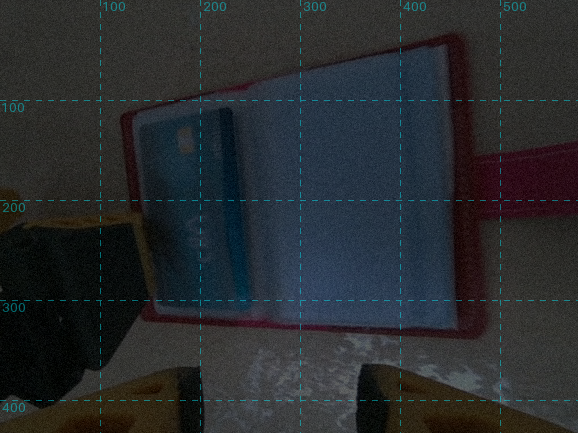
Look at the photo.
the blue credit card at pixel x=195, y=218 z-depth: 20 centimeters.
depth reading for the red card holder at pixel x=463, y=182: 16 centimeters.
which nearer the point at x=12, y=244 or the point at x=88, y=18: The point at x=12, y=244.
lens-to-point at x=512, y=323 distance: 15 centimeters.
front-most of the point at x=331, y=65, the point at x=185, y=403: The point at x=185, y=403.
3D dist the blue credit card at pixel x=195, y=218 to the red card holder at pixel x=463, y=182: 11 centimeters.
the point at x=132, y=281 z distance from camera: 18 centimeters.
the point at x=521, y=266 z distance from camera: 15 centimeters.
